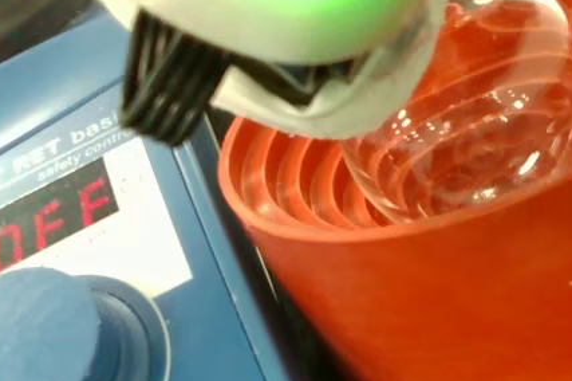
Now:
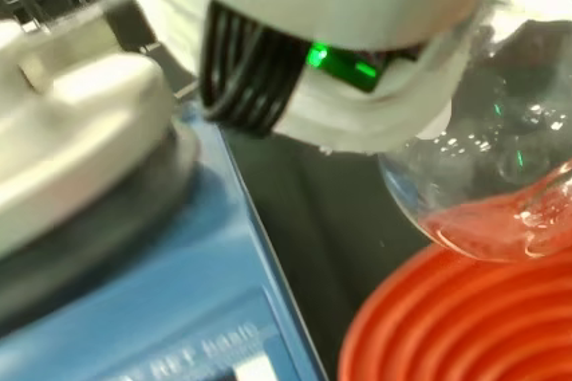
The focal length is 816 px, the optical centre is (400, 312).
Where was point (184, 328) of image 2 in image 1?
[51, 117]
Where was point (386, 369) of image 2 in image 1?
[282, 152]
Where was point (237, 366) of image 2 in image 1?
[107, 153]
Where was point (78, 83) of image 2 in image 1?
out of view
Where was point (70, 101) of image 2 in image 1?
out of view
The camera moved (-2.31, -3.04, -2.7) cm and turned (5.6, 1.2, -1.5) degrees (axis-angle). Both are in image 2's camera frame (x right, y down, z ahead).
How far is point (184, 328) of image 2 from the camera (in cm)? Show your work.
Same point in image 1: (51, 117)
Lens distortion: small
Without the rotation = (51, 117) rotated by (-5.6, -1.2, 1.5) degrees = (42, 189)
Disparity in x = 42 - 184 = -142 px
Pixels from centre = 42 - 400 = -358 px
Depth = (focal length × move right - pixels from centre × move ahead) / disparity = (816 × (-2.31) - (-358) × (-2.7)) / (-142) = (-1884.96 - 966.6) / (-142) = -2851.56 / (-142) = 20.1 cm
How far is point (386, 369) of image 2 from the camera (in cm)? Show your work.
Same point in image 1: (282, 152)
Lens distortion: small
Without the rotation = (282, 152) rotated by (-5.6, -1.2, 1.5) degrees = (269, 230)
Disparity in y = 230 - 369 = -139 px
Pixels from centre = 230 - 312 = -82 px
Depth = (focal length × move down - pixels from centre × move ahead) / disparity = (816 × (-3.04) - (-82) × (-2.7)) / (-139) = (-2480.64 - 221.4) / (-139) = -2702.04 / (-139) = 19.4 cm
